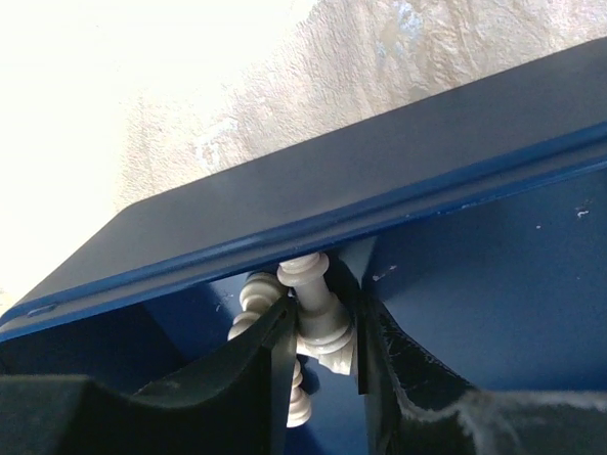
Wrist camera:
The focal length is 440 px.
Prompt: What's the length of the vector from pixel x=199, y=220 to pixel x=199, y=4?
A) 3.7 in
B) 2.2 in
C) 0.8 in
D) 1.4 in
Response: B) 2.2 in

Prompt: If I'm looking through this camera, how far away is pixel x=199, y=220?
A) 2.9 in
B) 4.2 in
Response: B) 4.2 in

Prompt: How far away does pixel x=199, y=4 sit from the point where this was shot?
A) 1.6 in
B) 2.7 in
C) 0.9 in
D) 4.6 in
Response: D) 4.6 in

